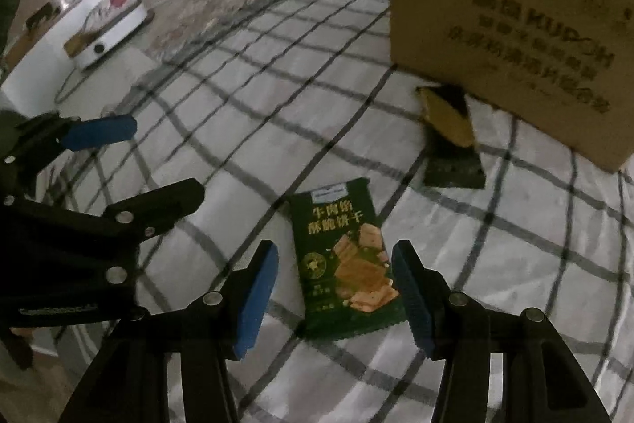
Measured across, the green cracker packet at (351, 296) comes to 4.5 centimeters.
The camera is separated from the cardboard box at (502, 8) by 12.6 centimeters.
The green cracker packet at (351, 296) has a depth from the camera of 12.2 centimeters.
